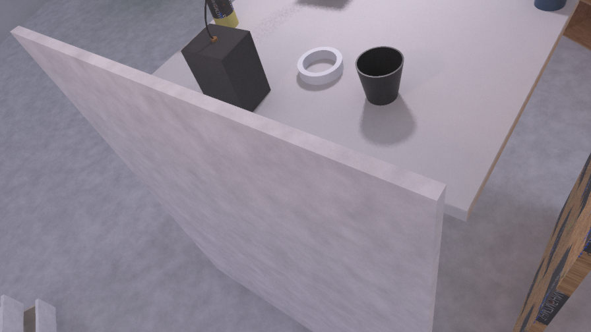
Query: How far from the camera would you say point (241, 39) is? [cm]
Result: 78.9
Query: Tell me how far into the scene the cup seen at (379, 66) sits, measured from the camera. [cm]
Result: 82.4
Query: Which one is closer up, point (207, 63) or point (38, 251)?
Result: point (207, 63)
